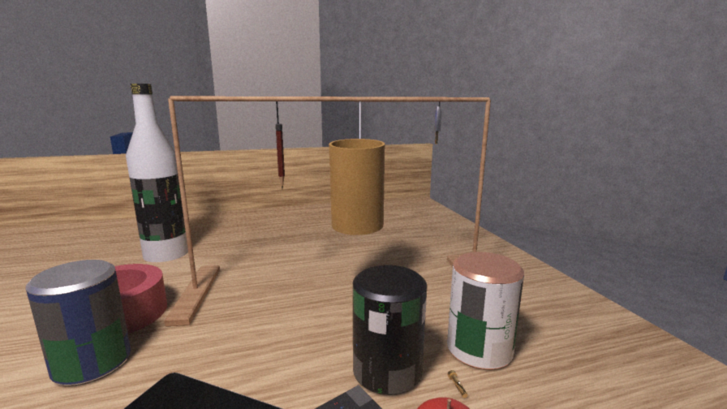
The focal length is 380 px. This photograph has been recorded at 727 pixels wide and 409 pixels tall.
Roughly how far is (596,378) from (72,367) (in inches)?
21.10

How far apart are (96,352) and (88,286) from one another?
0.073 m

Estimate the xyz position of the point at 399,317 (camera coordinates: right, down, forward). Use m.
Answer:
(0.033, 0.104, 0.353)

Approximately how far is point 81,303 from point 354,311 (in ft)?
0.868

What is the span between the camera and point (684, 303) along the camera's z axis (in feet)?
6.257

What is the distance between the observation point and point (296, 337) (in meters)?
0.469

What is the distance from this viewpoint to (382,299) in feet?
1.147

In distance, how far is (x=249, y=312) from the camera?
1.714ft

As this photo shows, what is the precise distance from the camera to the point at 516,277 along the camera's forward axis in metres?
0.391

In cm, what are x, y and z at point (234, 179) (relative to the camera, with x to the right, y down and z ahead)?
(-32.2, -6.2, 95.6)

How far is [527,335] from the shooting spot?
476 millimetres

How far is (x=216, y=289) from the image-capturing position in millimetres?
585

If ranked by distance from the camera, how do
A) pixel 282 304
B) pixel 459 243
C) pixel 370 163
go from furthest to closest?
pixel 459 243
pixel 282 304
pixel 370 163

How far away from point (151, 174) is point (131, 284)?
18.8 cm

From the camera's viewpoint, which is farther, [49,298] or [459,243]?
[459,243]

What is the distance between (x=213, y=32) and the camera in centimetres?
132.6

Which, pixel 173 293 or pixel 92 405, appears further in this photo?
pixel 173 293

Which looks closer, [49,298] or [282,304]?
[49,298]

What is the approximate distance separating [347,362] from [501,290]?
185mm

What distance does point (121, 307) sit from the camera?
417mm

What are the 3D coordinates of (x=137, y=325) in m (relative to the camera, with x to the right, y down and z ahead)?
(-0.283, 0.151, 0.481)

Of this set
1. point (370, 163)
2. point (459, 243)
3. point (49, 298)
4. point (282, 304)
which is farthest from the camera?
point (459, 243)

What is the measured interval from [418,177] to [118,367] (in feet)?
2.771
